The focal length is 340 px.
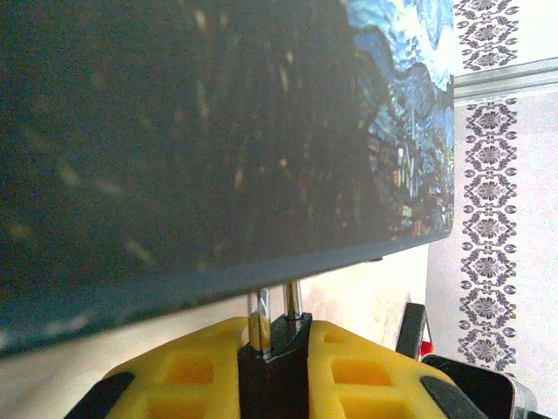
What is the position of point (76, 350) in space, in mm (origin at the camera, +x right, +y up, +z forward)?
(-53, -37, 92)

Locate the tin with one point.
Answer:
(218, 131)

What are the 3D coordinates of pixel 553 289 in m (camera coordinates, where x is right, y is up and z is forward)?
(0.382, -0.105, 0.463)

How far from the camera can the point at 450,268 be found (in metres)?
0.54

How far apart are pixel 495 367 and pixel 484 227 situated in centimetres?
20.0

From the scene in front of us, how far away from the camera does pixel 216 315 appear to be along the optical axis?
13.6 cm

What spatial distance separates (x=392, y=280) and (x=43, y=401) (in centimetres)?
31.2

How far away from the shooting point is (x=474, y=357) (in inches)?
19.30

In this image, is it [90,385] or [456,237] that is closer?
[90,385]

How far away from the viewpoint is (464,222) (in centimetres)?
54.3

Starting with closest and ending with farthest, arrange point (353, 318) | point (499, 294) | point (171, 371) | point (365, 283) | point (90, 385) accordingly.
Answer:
point (171, 371), point (90, 385), point (353, 318), point (365, 283), point (499, 294)

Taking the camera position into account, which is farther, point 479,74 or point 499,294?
point 479,74

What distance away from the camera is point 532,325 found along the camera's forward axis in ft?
1.52

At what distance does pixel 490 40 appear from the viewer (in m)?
0.49

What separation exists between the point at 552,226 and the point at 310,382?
571mm

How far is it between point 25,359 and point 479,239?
0.58 meters

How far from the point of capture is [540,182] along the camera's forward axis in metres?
0.50

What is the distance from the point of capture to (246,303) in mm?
150
